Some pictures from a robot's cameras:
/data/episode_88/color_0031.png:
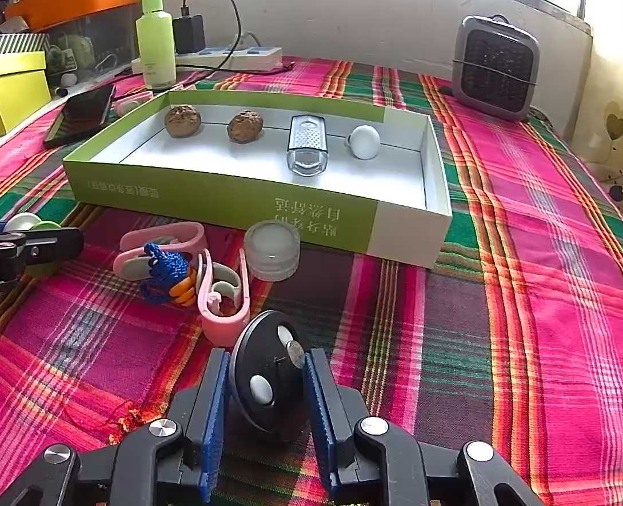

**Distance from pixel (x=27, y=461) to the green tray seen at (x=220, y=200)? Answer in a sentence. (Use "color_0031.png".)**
The estimated distance from pixel (x=27, y=461) to the green tray seen at (x=220, y=200) is 6.3 inches.

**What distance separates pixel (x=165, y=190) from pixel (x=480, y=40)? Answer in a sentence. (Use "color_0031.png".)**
The actual distance between pixel (x=165, y=190) and pixel (x=480, y=40) is close to 16.7 inches.

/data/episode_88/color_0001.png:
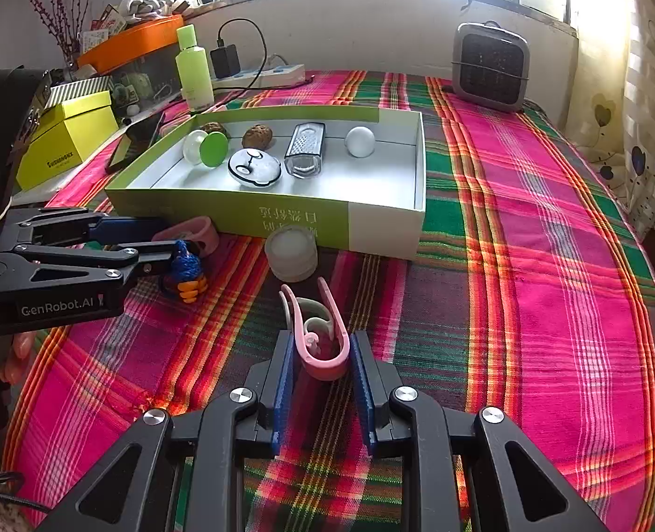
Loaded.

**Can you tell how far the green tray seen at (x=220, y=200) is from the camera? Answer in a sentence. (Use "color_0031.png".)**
The camera is separated from the green tray seen at (x=220, y=200) by 7.2 inches.

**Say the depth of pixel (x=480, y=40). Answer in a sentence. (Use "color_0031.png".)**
The range from the camera to pixel (x=480, y=40) is 14.0 inches.

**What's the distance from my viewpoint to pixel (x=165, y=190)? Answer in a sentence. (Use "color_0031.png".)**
The distance between the lens and pixel (x=165, y=190) is 7.3 inches.

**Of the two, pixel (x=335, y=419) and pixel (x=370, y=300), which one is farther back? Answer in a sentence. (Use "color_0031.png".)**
Of pixel (x=335, y=419) and pixel (x=370, y=300), the one with the larger depth is pixel (x=370, y=300).

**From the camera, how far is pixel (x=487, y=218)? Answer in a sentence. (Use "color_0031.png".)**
The picture puts pixel (x=487, y=218) at a depth of 8.8 inches.

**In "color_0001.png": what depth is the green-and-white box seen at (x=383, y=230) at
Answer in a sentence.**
Seen from the camera, the green-and-white box seen at (x=383, y=230) lies at a depth of 5.7 inches.

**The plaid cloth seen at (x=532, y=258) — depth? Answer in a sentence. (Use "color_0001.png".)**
The camera sees the plaid cloth seen at (x=532, y=258) at a depth of 6.0 inches.

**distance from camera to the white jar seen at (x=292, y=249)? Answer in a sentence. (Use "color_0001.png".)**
The estimated depth of the white jar seen at (x=292, y=249) from the camera is 5.8 inches.

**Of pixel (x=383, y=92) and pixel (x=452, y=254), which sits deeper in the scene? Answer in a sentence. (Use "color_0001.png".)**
Ranking pixel (x=383, y=92) and pixel (x=452, y=254) by depth, the farther comes out as pixel (x=383, y=92).

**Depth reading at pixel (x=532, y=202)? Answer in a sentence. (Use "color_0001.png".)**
The range from the camera to pixel (x=532, y=202) is 7.3 inches.

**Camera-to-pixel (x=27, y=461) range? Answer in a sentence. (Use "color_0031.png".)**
Pixel (x=27, y=461) sits 3.4 inches from the camera.

